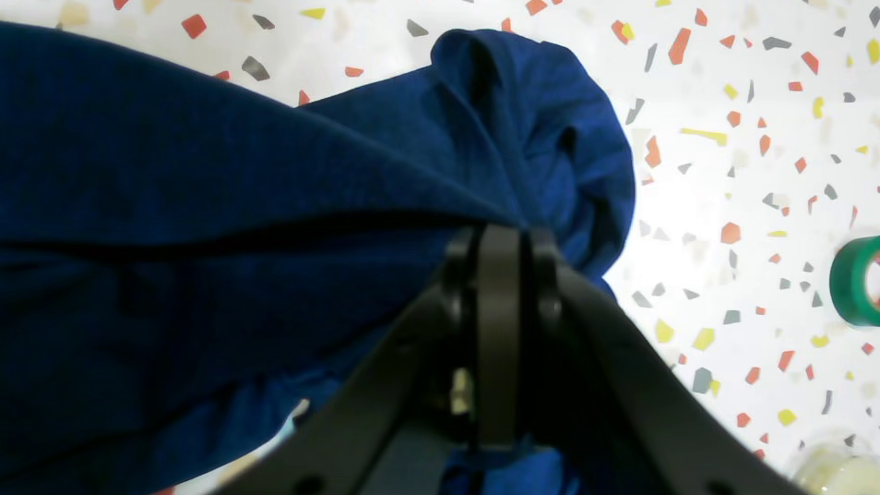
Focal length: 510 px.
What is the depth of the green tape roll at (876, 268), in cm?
29.5
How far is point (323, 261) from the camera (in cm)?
18.5
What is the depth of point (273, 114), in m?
0.172
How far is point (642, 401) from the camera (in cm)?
7.1
